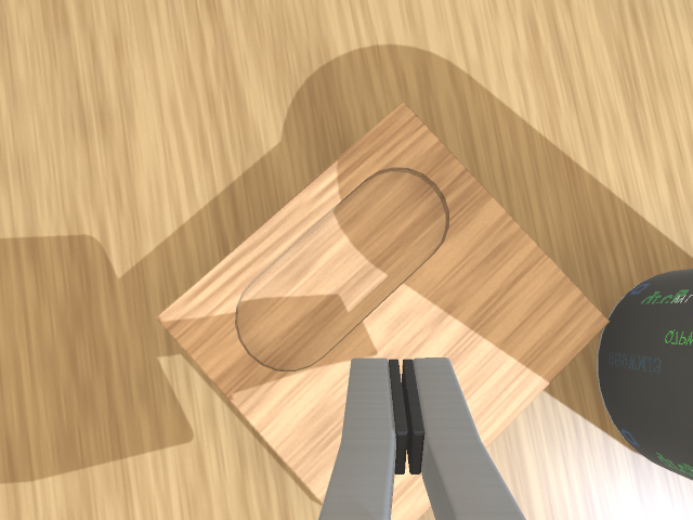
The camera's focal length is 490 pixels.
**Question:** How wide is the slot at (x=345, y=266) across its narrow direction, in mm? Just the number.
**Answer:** 30

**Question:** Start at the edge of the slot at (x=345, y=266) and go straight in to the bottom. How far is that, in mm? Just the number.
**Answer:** 4

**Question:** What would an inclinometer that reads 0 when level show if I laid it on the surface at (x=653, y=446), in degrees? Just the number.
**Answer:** 89

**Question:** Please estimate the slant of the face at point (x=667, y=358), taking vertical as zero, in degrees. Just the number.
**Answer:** 0

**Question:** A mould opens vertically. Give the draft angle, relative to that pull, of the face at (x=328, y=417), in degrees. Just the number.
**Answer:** 90

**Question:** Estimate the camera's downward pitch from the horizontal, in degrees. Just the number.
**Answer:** 82

